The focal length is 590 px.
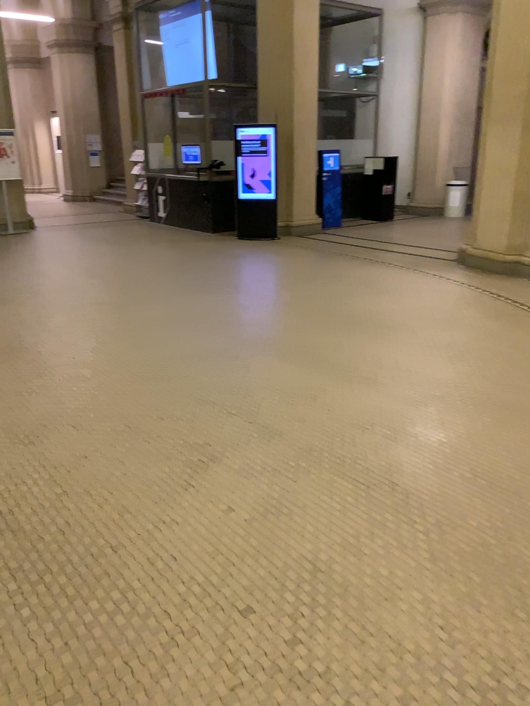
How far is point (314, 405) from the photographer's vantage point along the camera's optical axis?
353 cm

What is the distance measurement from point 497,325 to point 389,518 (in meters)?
3.01

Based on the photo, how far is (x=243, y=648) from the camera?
6.02 ft

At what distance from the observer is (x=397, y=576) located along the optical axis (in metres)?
2.13

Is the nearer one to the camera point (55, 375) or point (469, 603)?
point (469, 603)

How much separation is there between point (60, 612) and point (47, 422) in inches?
61.4

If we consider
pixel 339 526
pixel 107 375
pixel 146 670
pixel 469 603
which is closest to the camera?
pixel 146 670

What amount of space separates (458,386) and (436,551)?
1722 mm

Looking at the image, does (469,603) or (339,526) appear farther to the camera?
(339,526)

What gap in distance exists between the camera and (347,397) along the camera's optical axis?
3643 millimetres

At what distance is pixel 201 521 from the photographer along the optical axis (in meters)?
2.45

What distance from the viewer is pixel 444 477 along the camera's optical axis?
109 inches

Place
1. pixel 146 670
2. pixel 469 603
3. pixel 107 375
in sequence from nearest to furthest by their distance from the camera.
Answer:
1. pixel 146 670
2. pixel 469 603
3. pixel 107 375

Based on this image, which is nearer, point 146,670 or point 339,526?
point 146,670

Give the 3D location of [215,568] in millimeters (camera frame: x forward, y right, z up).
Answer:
(2184, -181, -832)

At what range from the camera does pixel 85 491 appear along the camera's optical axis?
268cm

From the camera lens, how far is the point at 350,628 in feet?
6.25

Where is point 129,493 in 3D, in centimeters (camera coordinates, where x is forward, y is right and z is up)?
(265, -61, -67)

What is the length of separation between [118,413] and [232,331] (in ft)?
5.35

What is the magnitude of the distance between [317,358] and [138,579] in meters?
2.43

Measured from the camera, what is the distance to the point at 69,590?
2076mm

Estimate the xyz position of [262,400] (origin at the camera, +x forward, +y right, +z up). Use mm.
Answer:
(3611, -10, -337)

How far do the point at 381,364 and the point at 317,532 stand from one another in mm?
1989
